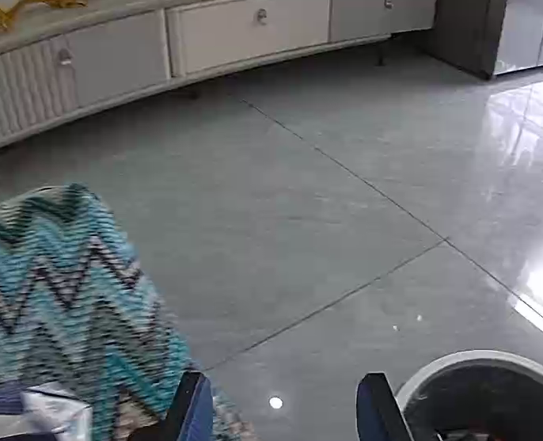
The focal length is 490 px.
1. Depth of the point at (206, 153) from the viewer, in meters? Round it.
About 1.32 meters from the camera.
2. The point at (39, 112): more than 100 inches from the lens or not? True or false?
False
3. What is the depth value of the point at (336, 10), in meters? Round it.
Close to 1.60 meters.
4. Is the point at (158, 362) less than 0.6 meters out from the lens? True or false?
True
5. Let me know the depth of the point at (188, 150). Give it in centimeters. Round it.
134 centimeters, roughly.
